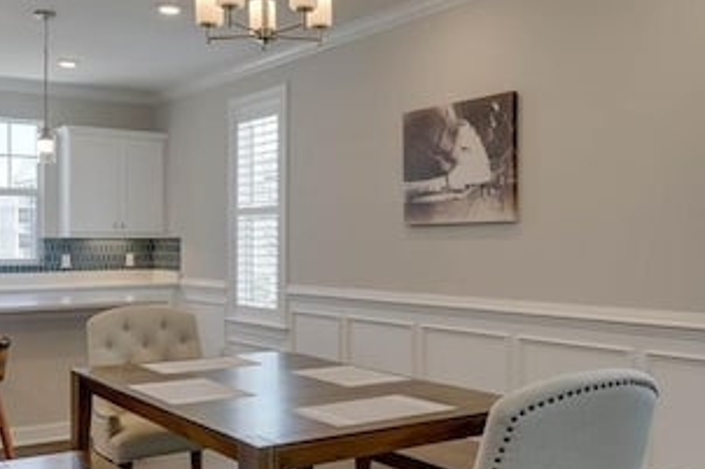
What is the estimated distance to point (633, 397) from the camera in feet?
6.40

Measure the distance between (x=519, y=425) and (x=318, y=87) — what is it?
14.0 feet

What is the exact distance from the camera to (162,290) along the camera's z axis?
757cm

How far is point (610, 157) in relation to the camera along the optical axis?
12.9 feet

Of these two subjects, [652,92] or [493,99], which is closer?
[652,92]

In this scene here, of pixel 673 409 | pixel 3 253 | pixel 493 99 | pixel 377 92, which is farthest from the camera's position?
pixel 3 253

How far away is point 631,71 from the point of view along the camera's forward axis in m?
3.82

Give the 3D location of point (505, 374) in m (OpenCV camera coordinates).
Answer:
(0.80, 0.73, 4.39)

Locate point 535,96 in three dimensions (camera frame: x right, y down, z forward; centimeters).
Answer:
(94, -71, 427)

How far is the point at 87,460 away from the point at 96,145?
4887 mm

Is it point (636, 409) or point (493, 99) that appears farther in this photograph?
point (493, 99)

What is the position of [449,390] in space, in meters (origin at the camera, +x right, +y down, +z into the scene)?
(0.34, 0.56, 2.98)

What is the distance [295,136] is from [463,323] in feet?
6.86

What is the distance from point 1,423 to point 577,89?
11.5 feet

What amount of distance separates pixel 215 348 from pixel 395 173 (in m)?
2.72

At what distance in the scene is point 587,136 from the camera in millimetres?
4025

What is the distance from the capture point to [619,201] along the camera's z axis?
3.88 m

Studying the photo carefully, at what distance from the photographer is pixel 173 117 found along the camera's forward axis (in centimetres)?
774

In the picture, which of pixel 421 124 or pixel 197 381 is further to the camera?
pixel 421 124

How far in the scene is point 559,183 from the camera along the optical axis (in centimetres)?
416

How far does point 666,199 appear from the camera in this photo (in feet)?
12.1

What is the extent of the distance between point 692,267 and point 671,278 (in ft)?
0.37

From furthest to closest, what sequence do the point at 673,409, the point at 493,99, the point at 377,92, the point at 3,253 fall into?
the point at 3,253
the point at 377,92
the point at 493,99
the point at 673,409
